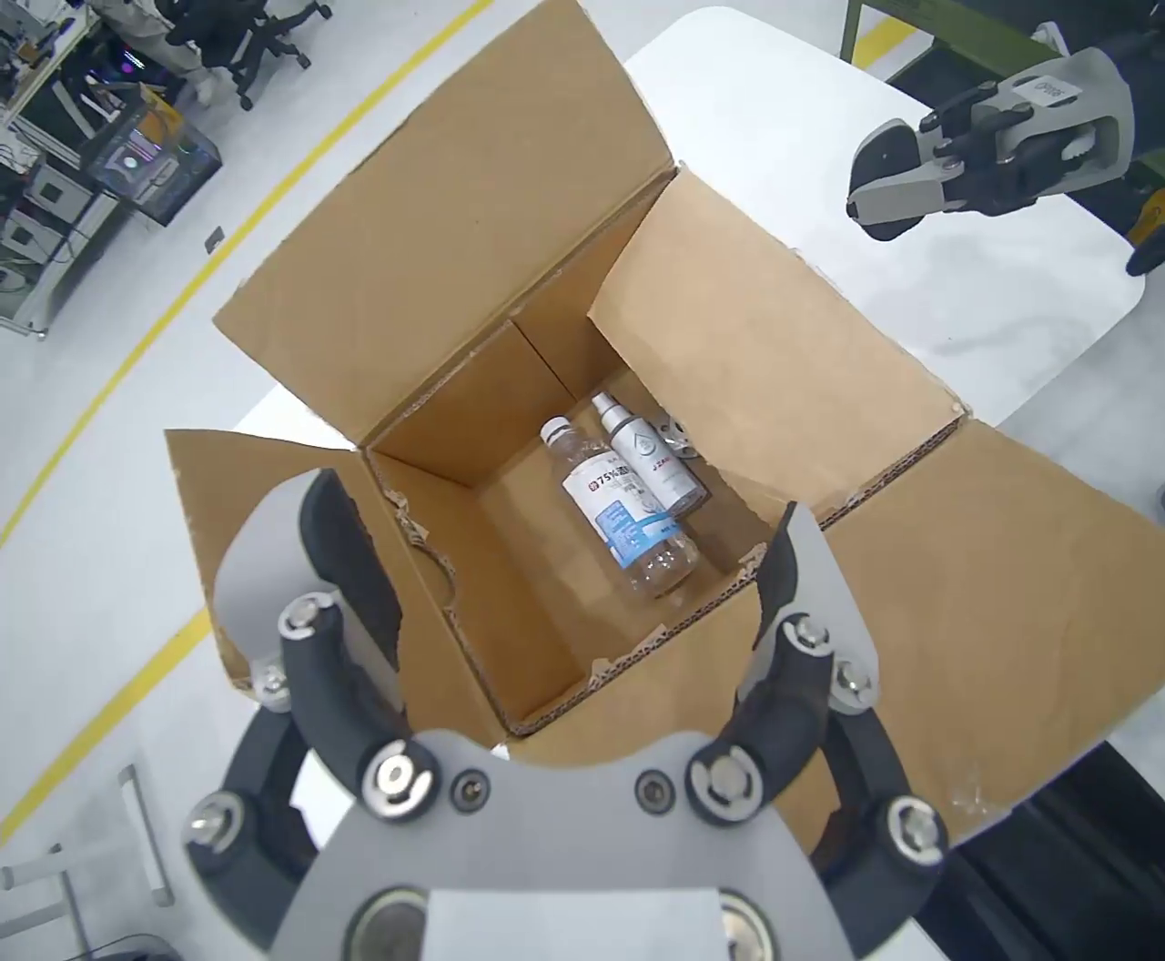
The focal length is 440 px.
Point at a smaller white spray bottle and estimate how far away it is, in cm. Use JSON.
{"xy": [650, 460], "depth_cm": 37.3}
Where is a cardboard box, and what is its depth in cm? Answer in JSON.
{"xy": [455, 227], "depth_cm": 28.7}
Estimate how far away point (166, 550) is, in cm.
155.4
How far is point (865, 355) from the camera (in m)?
0.228
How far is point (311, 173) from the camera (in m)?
1.780
